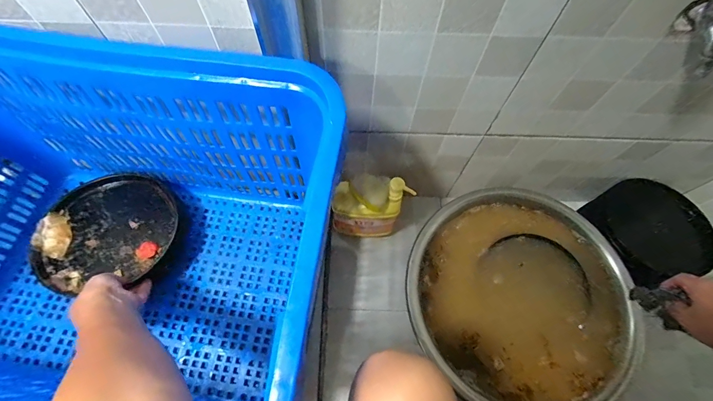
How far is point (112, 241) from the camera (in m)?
0.58
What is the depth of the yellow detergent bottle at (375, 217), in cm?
73.4
